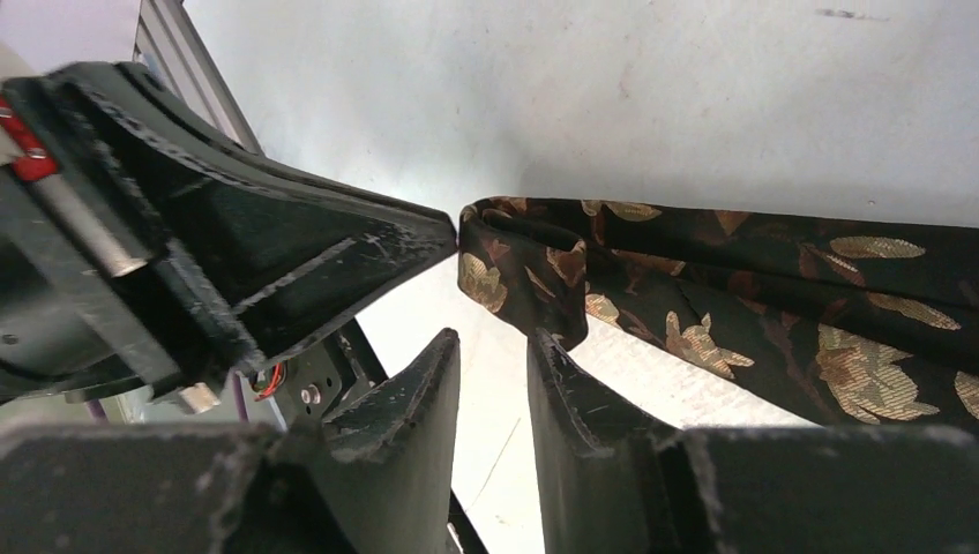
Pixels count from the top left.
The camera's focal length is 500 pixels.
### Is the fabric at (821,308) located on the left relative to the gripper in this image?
no

